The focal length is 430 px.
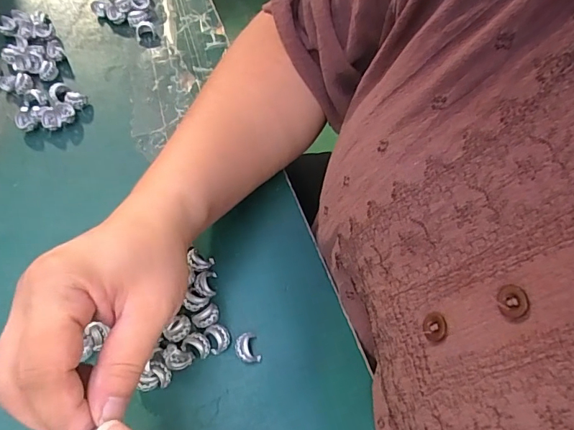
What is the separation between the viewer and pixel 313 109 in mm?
311

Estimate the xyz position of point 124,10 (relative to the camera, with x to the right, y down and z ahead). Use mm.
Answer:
(-150, -189, 401)

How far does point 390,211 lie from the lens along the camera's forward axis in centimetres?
21.6

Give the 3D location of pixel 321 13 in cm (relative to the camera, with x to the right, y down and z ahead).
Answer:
(2.2, -12.5, 27.0)

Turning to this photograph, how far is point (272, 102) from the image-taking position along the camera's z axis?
286 mm

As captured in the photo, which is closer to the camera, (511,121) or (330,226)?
(511,121)

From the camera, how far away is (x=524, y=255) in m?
0.175

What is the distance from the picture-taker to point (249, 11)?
1483mm

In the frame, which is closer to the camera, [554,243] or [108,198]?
[554,243]

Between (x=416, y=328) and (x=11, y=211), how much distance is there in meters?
0.295

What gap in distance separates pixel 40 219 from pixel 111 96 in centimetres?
12.0

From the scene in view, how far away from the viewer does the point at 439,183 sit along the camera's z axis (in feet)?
0.649

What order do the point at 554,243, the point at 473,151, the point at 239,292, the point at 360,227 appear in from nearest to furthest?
the point at 554,243 < the point at 473,151 < the point at 360,227 < the point at 239,292

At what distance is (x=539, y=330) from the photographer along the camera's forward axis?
0.544ft

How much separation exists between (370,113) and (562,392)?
15.1cm

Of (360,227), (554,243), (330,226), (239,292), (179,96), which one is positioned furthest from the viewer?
(179,96)

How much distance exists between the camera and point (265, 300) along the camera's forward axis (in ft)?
0.976

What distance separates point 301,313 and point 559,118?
0.189m

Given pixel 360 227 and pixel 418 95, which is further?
pixel 360 227

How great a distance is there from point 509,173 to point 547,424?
3.77 inches

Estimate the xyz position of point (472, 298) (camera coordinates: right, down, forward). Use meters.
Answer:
(0.080, 0.036, 0.188)

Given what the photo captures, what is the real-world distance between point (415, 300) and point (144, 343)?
5.01 inches

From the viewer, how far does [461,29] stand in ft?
0.635
